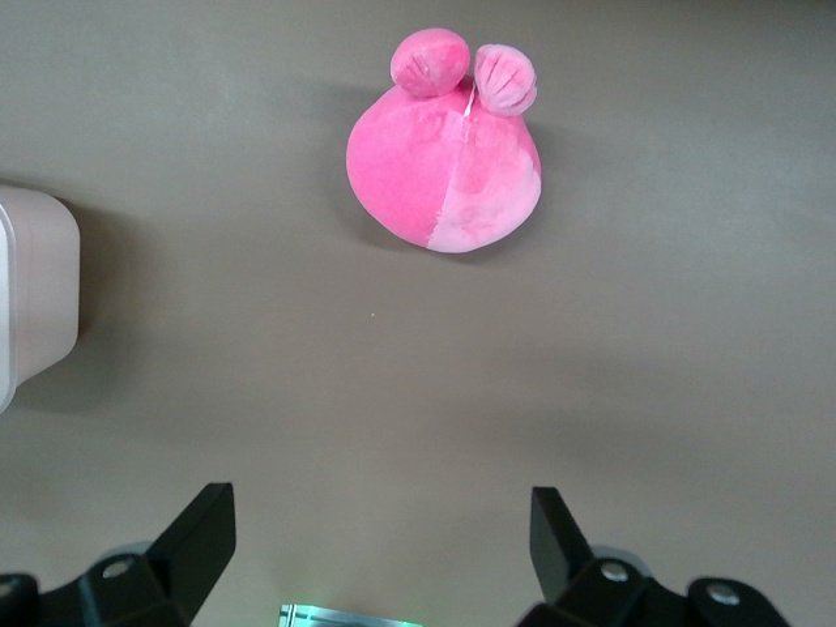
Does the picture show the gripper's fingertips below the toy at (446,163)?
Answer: yes
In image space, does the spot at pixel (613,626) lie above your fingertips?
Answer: no
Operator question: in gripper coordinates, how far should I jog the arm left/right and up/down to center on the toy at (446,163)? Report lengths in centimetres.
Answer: 3.4 centimetres to the right; 15.4 centimetres up
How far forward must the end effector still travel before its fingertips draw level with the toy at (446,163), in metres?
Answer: 0.271 metres
